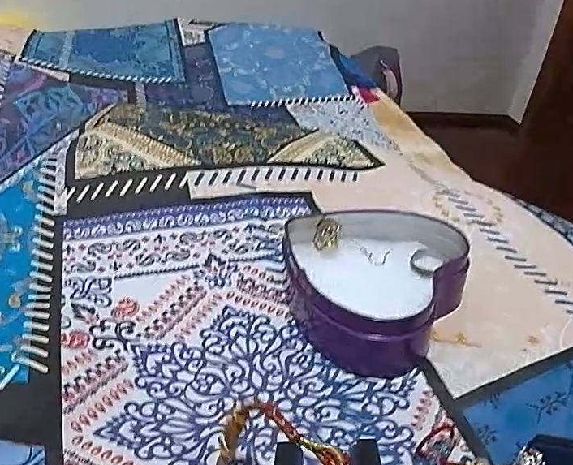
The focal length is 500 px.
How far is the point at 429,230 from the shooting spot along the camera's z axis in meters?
0.274

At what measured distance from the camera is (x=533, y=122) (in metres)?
2.023

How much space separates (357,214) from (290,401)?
119 mm

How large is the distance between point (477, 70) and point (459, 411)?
2.048 meters

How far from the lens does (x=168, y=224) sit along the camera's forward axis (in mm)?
308

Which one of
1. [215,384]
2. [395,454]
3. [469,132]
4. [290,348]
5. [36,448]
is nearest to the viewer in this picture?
[36,448]

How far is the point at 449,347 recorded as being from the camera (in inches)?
9.08

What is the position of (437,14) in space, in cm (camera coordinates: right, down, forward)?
(53.5, -84.6, 170.2)

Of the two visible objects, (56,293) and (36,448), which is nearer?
(36,448)

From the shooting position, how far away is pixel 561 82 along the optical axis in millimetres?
1843

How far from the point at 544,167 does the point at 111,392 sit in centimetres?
219.1

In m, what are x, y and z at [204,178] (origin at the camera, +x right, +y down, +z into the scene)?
(-0.057, -0.038, 0.342)

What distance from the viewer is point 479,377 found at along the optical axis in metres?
0.214

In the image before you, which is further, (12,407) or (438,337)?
(438,337)

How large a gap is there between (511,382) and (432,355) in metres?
0.041

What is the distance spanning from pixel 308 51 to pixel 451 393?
67.9 cm

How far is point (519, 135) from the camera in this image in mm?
2109

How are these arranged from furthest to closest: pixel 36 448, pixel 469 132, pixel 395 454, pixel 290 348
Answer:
pixel 469 132, pixel 290 348, pixel 395 454, pixel 36 448

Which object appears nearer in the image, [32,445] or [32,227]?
[32,445]

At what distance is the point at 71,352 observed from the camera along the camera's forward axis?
20.6 centimetres

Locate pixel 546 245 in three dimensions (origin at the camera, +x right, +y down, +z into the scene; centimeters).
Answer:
(17.8, 0.3, 31.2)

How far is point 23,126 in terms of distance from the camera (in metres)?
0.428

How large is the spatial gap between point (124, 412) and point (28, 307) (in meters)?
0.086
